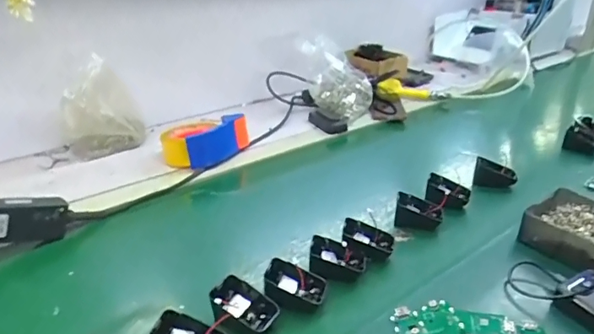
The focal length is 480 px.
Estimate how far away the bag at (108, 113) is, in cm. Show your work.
Opposite edges: (92, 53), (130, 148)
True size ≈ 18.5 cm
Size in pixels = √((130 − 92)² + (148 − 53)²) = 102 px
Depth = focal length × true size / size in pixels = 480 × 18.5 / 102 = 87.1 cm
